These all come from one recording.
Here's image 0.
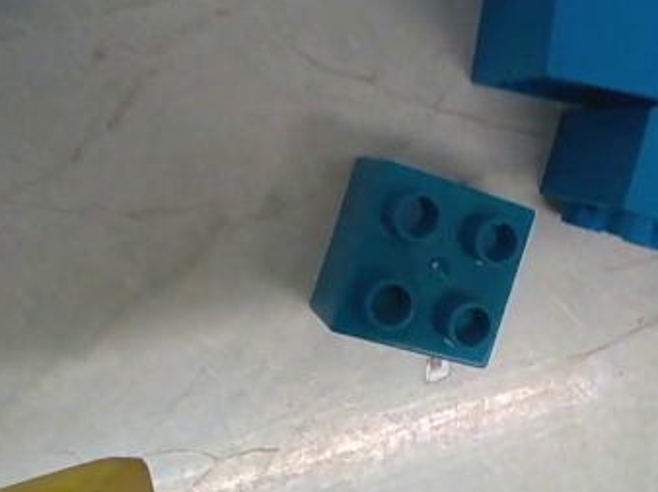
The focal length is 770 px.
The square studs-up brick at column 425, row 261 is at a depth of 14 cm.
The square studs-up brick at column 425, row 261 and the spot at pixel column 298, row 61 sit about 5 cm from each other.
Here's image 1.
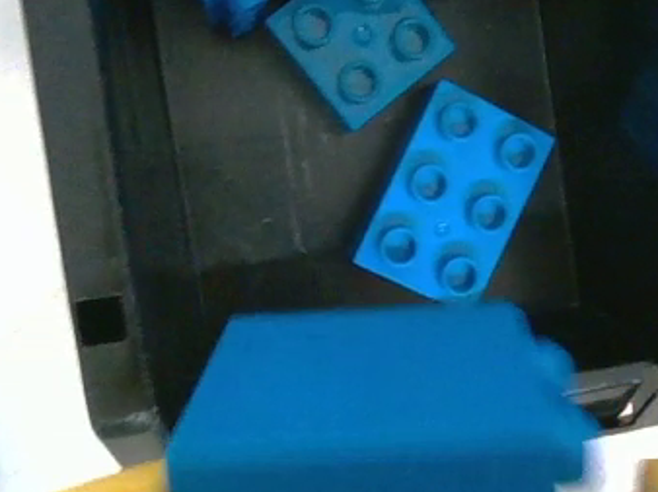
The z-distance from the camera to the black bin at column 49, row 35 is 11 cm.
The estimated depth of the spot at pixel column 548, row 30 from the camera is 19 cm.
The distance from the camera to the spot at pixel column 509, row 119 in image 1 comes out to 18 cm.
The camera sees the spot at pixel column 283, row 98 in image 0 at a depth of 15 cm.
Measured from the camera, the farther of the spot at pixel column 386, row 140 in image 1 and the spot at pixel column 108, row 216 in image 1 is the spot at pixel column 386, row 140 in image 1.
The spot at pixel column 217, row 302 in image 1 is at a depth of 19 cm.
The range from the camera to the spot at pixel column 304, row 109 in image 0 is 15 cm.
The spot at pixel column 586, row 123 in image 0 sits 15 cm from the camera.
